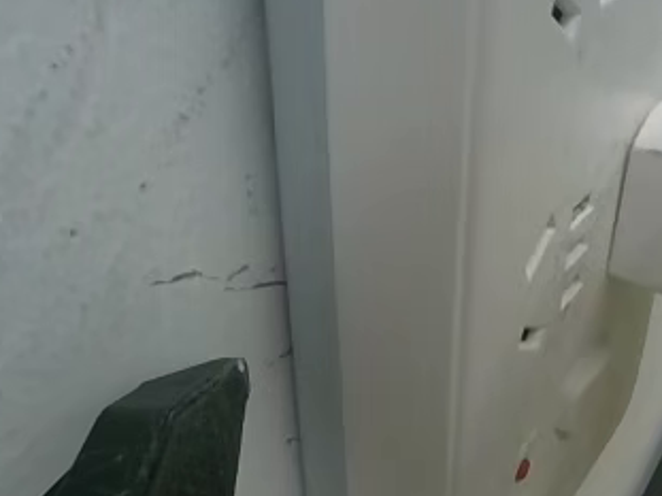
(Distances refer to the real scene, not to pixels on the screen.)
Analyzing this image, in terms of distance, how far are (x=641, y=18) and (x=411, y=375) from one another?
5.9 cm

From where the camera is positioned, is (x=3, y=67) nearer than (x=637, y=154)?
Yes

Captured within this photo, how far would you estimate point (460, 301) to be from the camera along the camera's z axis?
0.10m

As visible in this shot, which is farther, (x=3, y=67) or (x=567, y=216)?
(x=567, y=216)

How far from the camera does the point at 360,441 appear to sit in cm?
11.7

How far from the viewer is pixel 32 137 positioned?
0.268 ft

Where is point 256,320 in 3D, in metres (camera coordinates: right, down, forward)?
(-0.010, 0.010, 0.111)

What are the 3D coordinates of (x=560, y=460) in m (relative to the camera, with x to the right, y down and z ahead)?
(0.042, 0.039, 0.149)

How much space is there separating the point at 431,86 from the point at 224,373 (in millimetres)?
38

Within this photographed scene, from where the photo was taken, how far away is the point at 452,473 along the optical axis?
11.1cm

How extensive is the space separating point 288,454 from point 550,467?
0.165 feet

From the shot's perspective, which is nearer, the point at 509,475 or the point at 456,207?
the point at 456,207

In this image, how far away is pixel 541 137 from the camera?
0.10 metres

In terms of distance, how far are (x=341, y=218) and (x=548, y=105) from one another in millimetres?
28

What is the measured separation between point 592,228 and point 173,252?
0.206 feet

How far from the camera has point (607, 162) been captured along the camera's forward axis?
0.12 meters

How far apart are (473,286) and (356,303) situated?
0.02 meters

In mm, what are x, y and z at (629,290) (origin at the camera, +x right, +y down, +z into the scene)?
(53, 7, 146)

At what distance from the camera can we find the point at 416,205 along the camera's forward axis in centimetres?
9.6

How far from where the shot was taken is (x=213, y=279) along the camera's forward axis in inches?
4.06

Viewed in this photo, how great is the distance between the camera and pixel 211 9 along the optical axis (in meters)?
0.09
